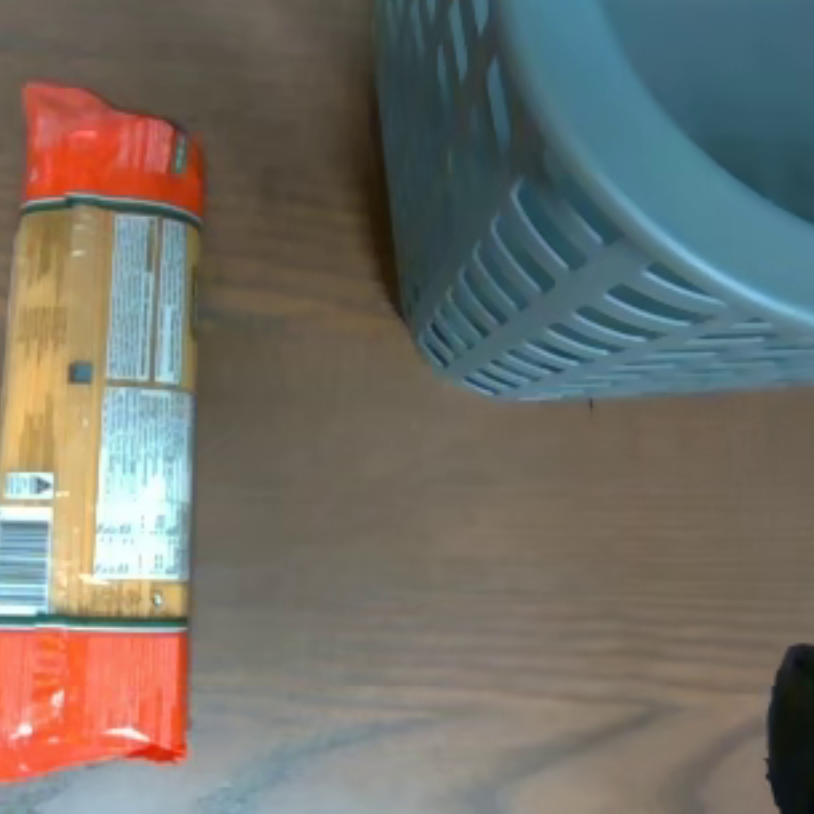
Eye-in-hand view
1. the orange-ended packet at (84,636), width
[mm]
Roughly 80mm.
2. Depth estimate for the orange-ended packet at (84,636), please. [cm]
Roughly 34.7cm.
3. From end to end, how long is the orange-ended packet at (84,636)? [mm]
Roughly 275mm.
